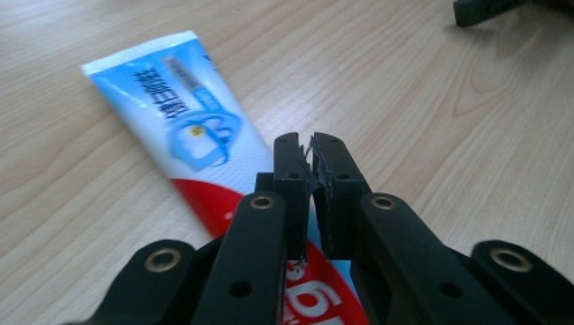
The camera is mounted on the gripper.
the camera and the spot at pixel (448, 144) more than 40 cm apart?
No
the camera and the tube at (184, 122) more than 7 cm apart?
Yes
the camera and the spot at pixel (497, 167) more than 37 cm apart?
No
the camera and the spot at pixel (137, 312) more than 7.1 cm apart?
No
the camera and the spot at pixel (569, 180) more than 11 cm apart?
Yes
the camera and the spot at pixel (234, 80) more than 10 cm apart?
Yes
